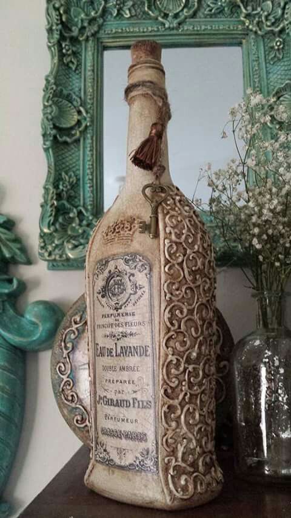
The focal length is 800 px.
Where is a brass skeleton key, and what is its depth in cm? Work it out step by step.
Position in the image: (154, 206)
Edge pixels: (150, 237), (157, 184)
Apparent size = √((157 - 150)² + (237 - 184)²) = 53 px
Real size ≈ 3.6 cm
Distance = focal length × real size / apparent size = 800 × 3.6 / 53 = 54.3 cm
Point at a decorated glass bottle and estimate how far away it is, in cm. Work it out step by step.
Position in the image: (150, 321)
Edge pixels: (147, 44), (157, 507)
Apparent size = √((157 - 147)² + (507 - 44)²) = 463 px
Real size ≈ 30.5 cm
Distance = focal length × real size / apparent size = 800 × 30.5 / 463 = 52.7 cm
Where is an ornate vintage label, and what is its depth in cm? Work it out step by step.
Position in the image: (124, 364)
Edge pixels: (122, 255), (128, 468)
Apparent size = √((128 - 122)² + (468 - 255)²) = 213 px
Real size ≈ 14.0 cm
Distance = focal length × real size / apparent size = 800 × 14.0 / 213 = 52.6 cm
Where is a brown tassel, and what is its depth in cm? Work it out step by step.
Position in the image: (149, 149)
Edge pixels: (140, 168), (160, 123)
Apparent size = √((160 - 140)² + (168 - 123)²) = 49 px
Real size ≈ 3.4 cm
Distance = focal length × real size / apparent size = 800 × 3.4 / 49 = 55.5 cm
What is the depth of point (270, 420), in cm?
56.1
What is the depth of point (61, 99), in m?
0.777
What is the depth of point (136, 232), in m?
0.539
